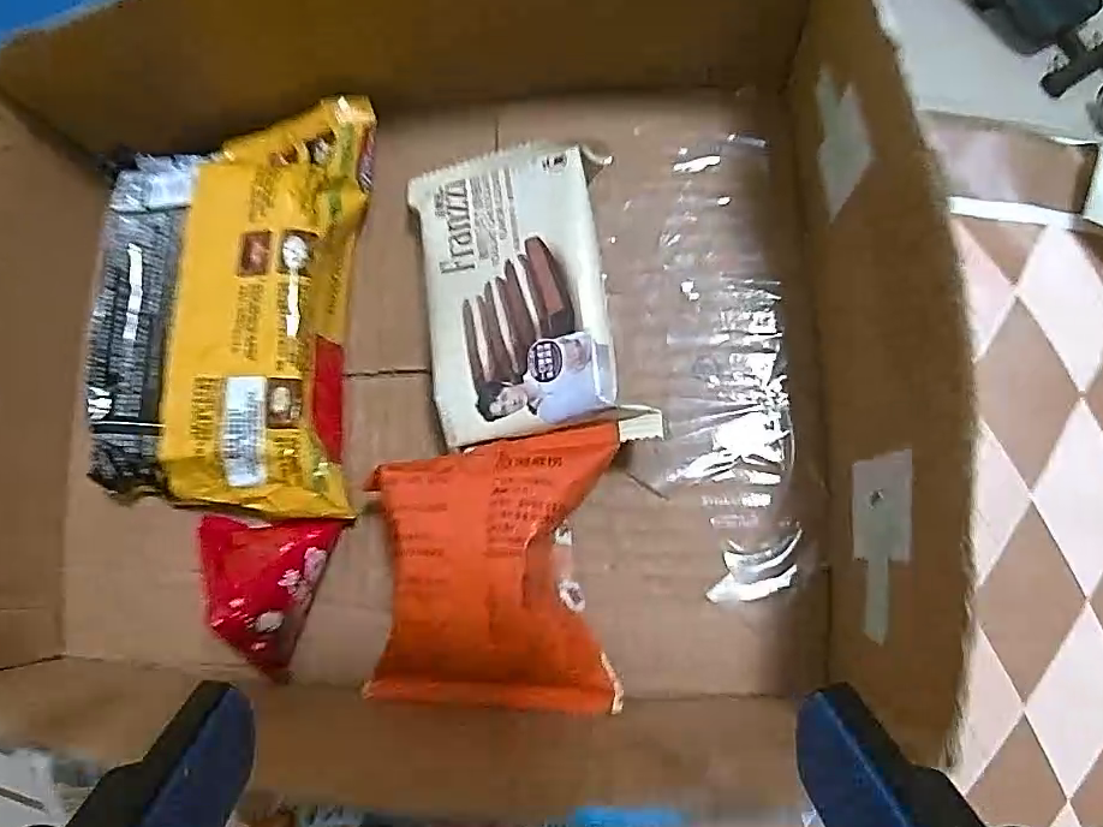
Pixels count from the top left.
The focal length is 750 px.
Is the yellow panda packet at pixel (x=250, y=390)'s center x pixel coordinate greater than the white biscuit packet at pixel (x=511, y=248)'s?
No.
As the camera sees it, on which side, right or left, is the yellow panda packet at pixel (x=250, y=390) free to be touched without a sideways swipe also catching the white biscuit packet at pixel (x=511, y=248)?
Left.
